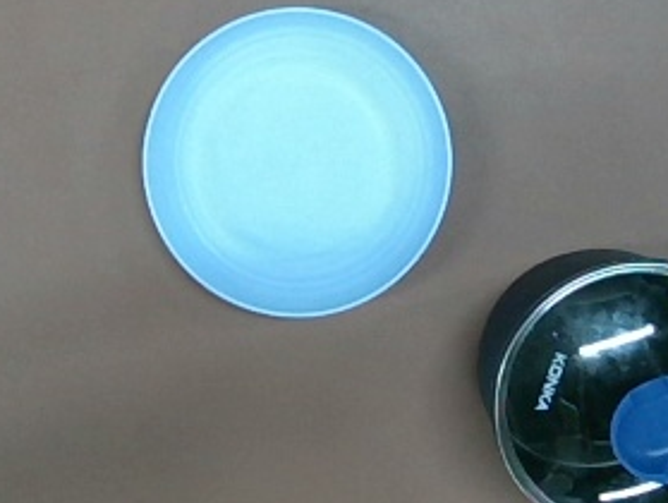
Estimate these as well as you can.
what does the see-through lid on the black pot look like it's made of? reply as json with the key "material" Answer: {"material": "glass"}
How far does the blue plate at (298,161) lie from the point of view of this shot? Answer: 62 cm
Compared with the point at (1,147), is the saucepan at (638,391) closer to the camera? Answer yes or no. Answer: yes
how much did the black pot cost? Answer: can't tell from the photo
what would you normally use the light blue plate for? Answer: it's normally used for serving or eating food.
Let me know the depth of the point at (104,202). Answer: 62 cm
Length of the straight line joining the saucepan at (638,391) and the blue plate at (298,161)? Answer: 25 cm
